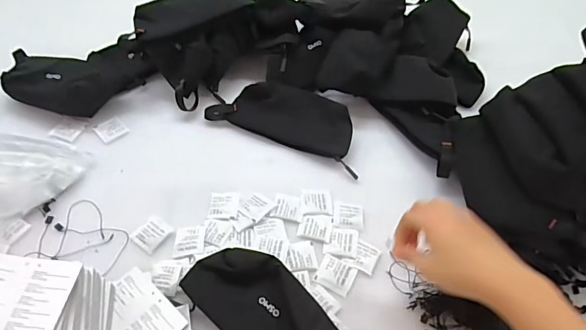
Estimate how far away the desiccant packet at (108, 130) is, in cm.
61.9
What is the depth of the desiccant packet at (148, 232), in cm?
51.0
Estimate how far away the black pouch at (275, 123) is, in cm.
61.7
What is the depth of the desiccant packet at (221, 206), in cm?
53.6
